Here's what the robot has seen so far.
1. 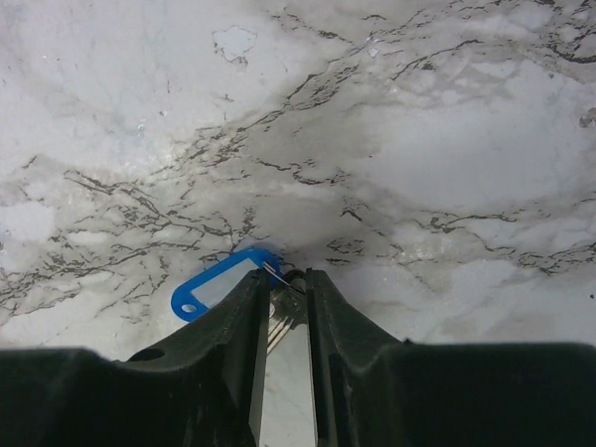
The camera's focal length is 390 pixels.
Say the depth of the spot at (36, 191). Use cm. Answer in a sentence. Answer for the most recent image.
I'd say 16 cm.
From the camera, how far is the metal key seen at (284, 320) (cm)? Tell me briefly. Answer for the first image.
About 16 cm.
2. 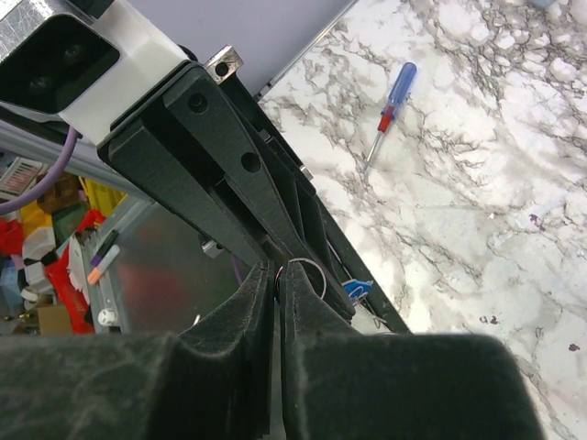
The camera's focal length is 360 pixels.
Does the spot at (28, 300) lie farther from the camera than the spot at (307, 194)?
yep
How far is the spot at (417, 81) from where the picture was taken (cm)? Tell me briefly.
Close to 57 cm.
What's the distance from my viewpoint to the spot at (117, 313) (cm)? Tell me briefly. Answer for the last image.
Approximately 82 cm.
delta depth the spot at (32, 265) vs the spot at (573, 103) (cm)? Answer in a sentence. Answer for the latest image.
That's about 156 cm.
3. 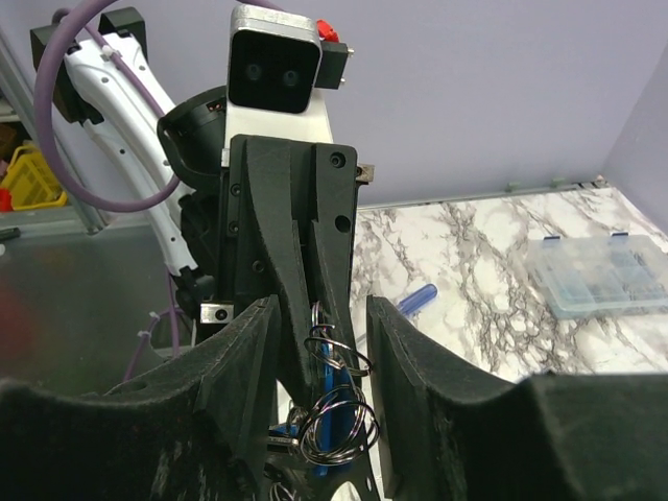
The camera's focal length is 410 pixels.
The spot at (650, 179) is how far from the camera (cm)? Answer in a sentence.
It's roughly 76 cm from the lens.
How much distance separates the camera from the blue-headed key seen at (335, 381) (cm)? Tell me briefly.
Maybe 14 cm.
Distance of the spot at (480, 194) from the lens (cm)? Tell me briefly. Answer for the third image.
85 cm or so.
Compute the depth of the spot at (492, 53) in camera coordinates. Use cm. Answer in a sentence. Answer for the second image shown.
The depth is 52 cm.
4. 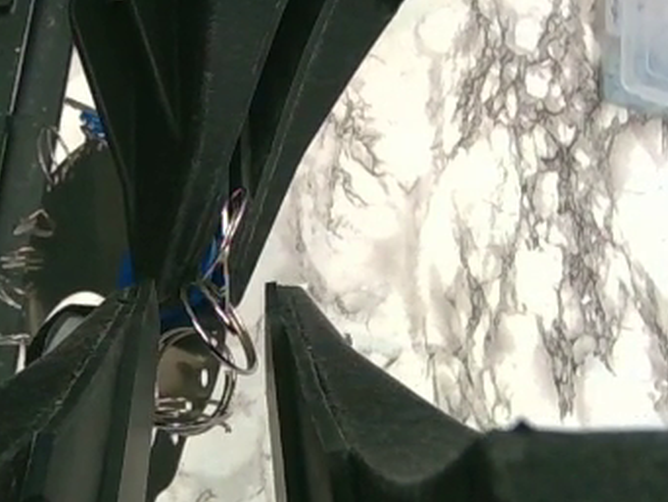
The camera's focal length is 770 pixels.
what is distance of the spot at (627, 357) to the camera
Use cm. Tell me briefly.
Looks like 61 cm.
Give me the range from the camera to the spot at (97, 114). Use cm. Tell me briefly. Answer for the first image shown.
Looks like 15 cm.
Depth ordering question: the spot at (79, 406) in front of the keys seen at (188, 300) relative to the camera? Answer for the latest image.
yep
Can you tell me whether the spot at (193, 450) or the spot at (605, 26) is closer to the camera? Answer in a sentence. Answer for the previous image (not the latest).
The spot at (193, 450) is closer.
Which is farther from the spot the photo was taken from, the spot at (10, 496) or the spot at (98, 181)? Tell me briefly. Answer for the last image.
The spot at (98, 181), by depth.
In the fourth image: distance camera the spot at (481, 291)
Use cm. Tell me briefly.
About 57 cm.
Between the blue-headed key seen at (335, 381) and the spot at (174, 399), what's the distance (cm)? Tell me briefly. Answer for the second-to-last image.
Best guess: 8 cm.
